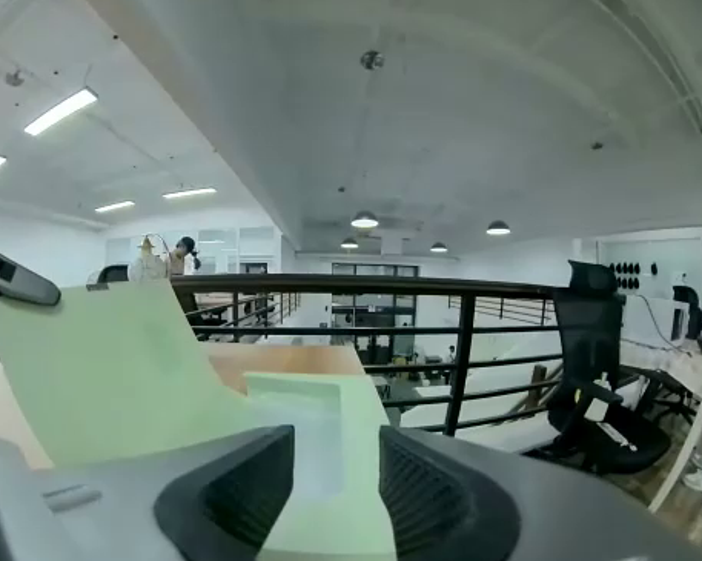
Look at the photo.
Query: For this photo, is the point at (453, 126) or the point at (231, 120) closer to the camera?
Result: The point at (231, 120)
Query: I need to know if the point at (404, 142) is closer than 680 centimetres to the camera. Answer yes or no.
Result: Yes
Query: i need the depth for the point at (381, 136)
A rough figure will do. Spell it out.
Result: Three hundred sixty-four centimetres
